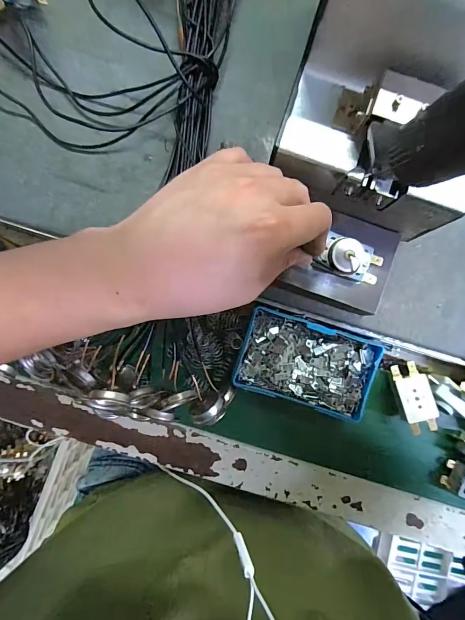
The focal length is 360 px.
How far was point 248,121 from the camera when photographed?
297mm

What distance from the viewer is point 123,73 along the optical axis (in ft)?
0.982

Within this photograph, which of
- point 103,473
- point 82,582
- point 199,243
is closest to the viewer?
point 199,243

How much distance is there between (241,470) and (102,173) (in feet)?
0.924

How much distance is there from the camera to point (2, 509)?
700 mm

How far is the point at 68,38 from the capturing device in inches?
11.60

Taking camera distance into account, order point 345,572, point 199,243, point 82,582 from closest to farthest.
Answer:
point 199,243, point 82,582, point 345,572

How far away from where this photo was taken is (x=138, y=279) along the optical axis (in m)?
0.173

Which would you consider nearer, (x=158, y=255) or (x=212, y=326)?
(x=158, y=255)

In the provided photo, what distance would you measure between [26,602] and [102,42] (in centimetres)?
39.5

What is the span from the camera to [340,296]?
0.889 ft

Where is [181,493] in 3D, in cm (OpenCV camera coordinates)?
(-4.6, 16.3, 31.7)

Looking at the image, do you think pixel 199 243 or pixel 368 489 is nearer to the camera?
pixel 199 243

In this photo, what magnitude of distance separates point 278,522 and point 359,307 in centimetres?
21.6

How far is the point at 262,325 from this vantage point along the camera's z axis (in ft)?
1.001

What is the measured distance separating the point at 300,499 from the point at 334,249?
222 millimetres

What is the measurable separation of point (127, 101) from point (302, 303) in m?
0.220

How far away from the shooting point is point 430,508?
319 millimetres

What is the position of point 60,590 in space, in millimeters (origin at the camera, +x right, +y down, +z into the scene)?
(-99, 162, 206)

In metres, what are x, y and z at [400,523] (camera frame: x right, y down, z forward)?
(0.150, 0.191, 0.318)

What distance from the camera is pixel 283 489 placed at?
12.48 inches

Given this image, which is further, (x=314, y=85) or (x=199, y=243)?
(x=314, y=85)

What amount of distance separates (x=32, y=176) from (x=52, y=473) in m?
0.620
